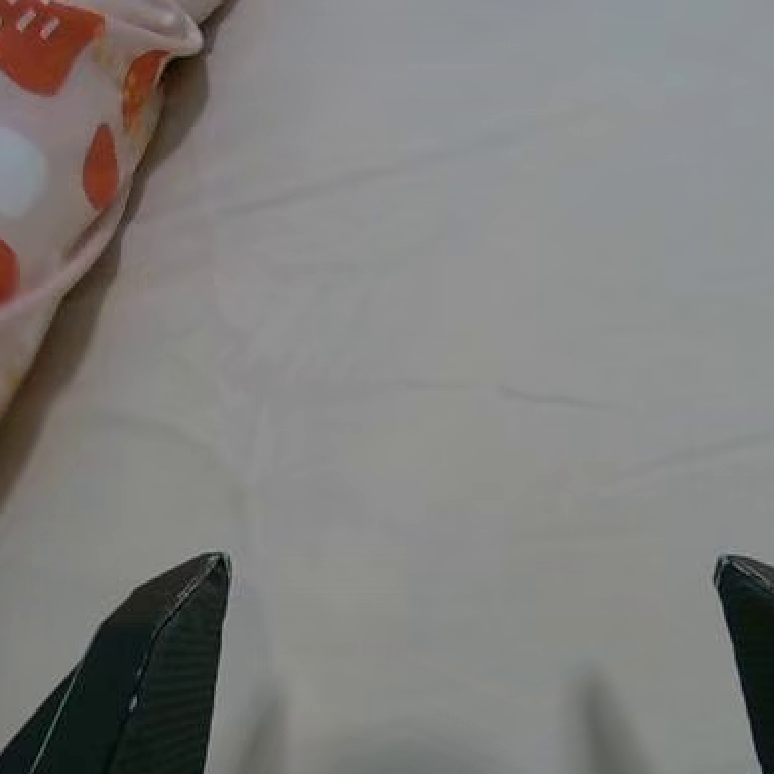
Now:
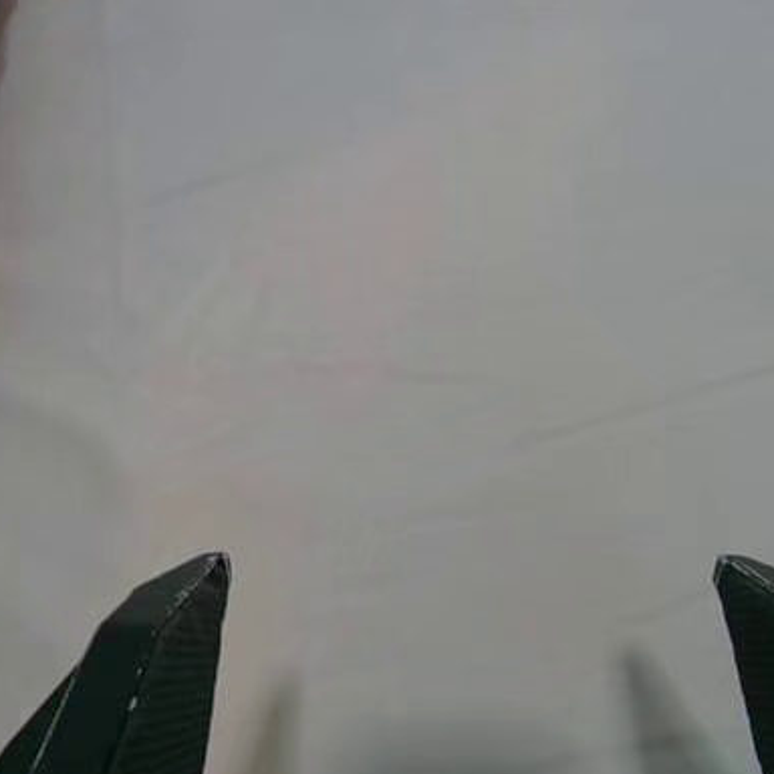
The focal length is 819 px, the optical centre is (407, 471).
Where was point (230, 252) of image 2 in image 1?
[297, 285]
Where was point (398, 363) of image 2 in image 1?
[461, 398]
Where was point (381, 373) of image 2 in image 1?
[445, 407]
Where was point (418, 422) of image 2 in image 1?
[481, 455]
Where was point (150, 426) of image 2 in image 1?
[224, 448]
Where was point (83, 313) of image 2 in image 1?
[154, 336]
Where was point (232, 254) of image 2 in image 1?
[299, 287]
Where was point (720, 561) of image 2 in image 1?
on the gripper
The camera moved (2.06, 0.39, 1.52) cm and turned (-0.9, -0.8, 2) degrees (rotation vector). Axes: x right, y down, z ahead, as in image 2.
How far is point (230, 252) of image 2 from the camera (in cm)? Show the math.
Same point in image 1: (297, 285)
Lens distortion: small
With the camera's turn undone = (297, 285) rotated by (0.9, 0.8, -2) degrees = (302, 276)
Disparity in x = 302 - 230 = 72 px
Pixels from centre = 302 - 407 = -105 px
Depth = (focal length * move right - pixels from centre * move ahead) / disparity = (819 * 2.06 - (-105) * 1.52) / 72 = (1687.14 - (-159.6)) / 72 = 1846.74 / 72 = 25.6 cm
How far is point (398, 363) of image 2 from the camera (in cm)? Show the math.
Same point in image 1: (461, 398)
Lens distortion: small
With the camera's turn undone = (461, 398) rotated by (0.9, 0.8, -2) degrees = (470, 383)
Disparity in x = 470 - 398 = 72 px
Pixels from centre = 470 - 407 = 63 px
Depth = (focal length * move right - pixels from centre * move ahead) / disparity = (819 * 2.06 - 63 * 1.52) / 72 = (1687.14 - 95.76) / 72 = 1591.38 / 72 = 22.1 cm
